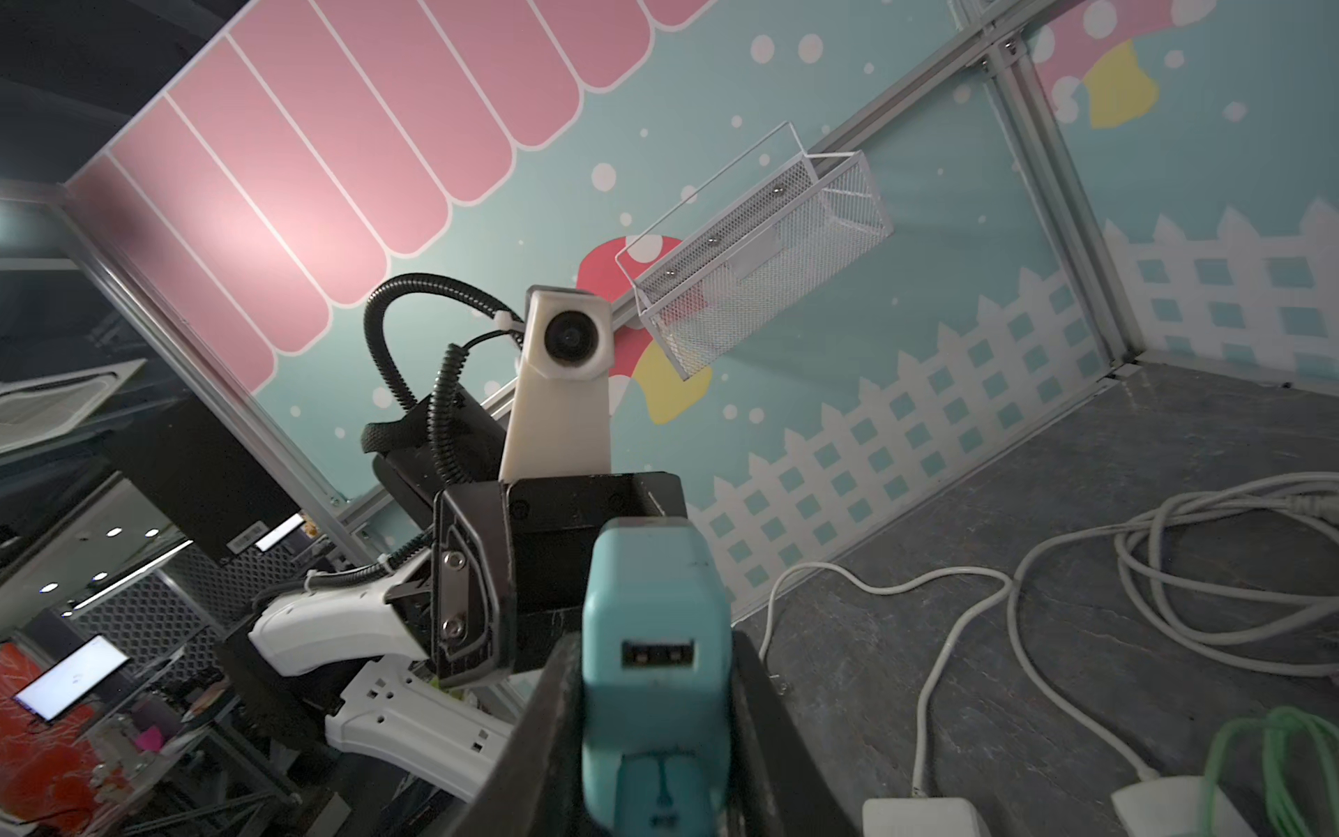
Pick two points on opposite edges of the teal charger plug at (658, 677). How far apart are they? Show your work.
True size ≈ 2.4 cm
Opposite edges: (583, 677), (729, 677)
Size in pixels = 729 - 583 = 146 px
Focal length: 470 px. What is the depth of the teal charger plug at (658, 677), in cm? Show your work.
Depth = focal length × true size / size in pixels = 470 × 2.4 / 146 = 7.7 cm
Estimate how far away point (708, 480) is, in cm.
68.3
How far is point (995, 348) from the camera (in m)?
0.639
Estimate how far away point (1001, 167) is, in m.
0.584
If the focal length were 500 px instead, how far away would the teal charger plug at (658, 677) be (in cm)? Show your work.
Depth = focal length × true size / size in pixels = 500 × 2.4 / 146 = 8.2 cm
